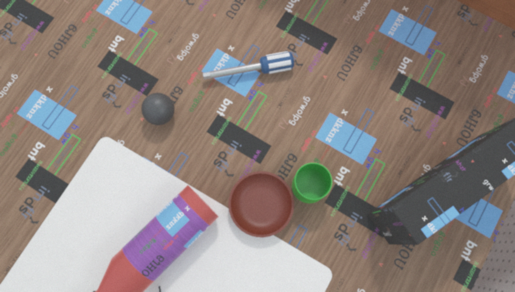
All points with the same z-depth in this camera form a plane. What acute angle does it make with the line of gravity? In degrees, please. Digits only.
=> 77
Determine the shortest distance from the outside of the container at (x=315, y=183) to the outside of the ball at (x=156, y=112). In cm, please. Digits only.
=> 17.8
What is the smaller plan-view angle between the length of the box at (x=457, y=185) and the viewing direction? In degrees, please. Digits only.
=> 58
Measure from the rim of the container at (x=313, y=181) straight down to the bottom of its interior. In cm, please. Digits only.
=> 4.1
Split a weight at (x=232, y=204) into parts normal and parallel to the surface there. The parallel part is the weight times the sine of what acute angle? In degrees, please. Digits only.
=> 47
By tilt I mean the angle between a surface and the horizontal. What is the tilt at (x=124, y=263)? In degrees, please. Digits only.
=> 18
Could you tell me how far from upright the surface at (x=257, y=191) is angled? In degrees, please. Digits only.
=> 90
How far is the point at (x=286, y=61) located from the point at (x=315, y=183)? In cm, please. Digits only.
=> 16.7
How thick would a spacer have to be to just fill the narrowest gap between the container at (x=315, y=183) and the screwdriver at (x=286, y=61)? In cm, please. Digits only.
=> 13.8
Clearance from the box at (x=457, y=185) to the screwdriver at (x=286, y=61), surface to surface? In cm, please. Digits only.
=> 21.5
